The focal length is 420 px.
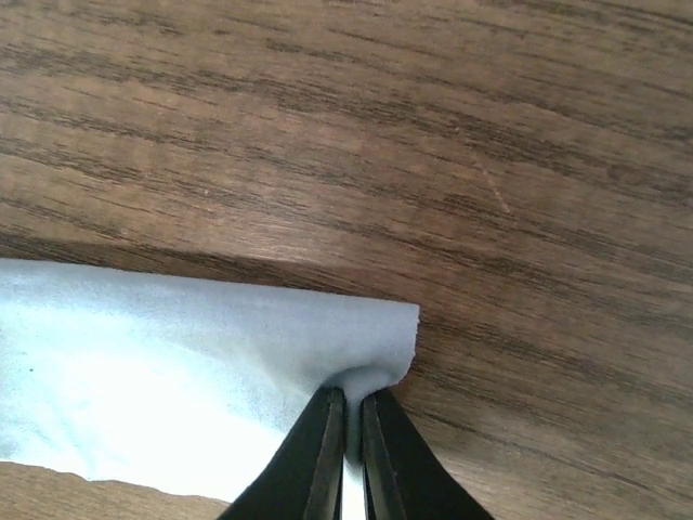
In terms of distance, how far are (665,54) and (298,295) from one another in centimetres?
7.8

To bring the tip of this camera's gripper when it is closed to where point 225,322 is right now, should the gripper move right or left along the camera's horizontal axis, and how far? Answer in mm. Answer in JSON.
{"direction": "left", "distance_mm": 27}

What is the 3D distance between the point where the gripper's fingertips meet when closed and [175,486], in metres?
0.057

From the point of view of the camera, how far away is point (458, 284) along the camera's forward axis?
0.280ft

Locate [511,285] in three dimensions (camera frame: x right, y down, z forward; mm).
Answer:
(33, 5, 83)

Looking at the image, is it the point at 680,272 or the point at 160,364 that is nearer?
the point at 680,272

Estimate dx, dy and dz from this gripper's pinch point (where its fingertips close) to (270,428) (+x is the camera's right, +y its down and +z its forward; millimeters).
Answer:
(-19, 6, 6)

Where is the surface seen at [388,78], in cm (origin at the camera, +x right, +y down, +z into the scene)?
(0.8, -3.3, 7.7)

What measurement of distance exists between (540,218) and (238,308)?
63 millimetres

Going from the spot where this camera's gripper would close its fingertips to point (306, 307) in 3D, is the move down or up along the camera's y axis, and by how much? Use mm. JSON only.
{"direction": "up", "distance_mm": 25}

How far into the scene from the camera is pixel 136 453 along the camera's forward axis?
111 millimetres

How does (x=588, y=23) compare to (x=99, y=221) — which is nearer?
(x=588, y=23)

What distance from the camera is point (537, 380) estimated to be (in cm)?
8.8

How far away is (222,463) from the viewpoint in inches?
4.23

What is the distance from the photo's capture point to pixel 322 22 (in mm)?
76

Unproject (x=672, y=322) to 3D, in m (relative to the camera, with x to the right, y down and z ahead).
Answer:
(0.063, 0.012, 0.080)

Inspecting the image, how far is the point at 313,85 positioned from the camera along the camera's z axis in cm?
8.0

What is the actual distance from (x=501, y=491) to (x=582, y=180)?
71 millimetres

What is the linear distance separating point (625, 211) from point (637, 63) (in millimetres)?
25

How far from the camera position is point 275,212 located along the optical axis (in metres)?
0.088

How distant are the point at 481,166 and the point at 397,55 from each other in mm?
25

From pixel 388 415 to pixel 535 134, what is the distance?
5.7 cm

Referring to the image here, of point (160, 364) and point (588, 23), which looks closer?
point (588, 23)

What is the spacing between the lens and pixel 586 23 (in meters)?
0.069

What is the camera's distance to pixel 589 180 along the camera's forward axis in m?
0.076
